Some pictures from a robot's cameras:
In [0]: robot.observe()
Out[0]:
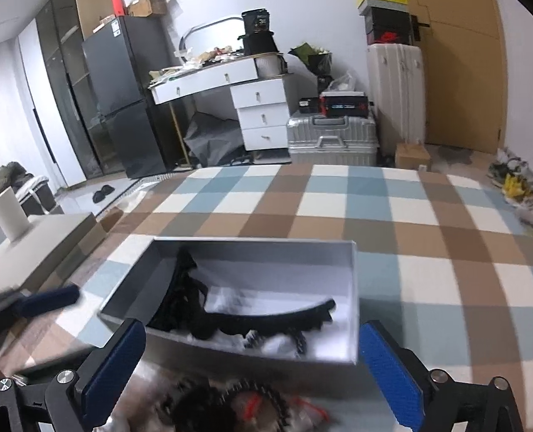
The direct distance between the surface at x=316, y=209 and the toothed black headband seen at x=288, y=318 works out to nineteen centimetres.
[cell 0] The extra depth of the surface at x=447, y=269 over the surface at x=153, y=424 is eight centimetres.
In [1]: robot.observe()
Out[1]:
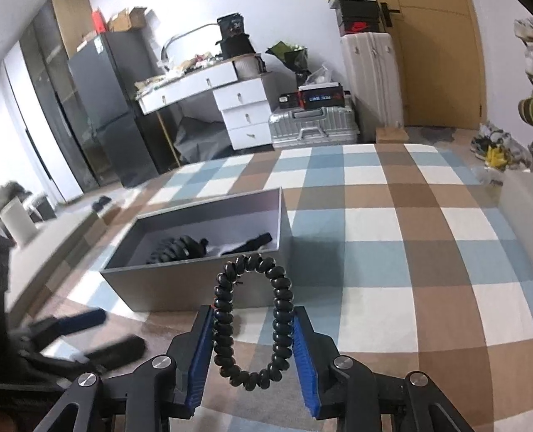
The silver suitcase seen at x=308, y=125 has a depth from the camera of one hundred thirty-one centimetres.
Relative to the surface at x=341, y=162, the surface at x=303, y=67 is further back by one hundred fifteen centimetres.
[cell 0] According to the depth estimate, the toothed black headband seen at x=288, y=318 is eighteen centimetres from the camera.
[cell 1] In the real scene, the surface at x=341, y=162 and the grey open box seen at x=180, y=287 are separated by thirty-four centimetres, point to point.
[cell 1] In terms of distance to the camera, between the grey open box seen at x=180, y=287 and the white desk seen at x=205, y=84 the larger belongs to the white desk.
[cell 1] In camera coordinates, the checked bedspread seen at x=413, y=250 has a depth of twenty-three centimetres.
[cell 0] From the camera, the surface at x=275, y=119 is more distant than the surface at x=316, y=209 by one hundred twenty centimetres.
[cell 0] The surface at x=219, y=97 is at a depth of one hundred ninety-seven centimetres.
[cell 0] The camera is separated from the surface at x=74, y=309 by twenty-four centimetres.
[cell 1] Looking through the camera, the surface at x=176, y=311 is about twenty-three centimetres away.
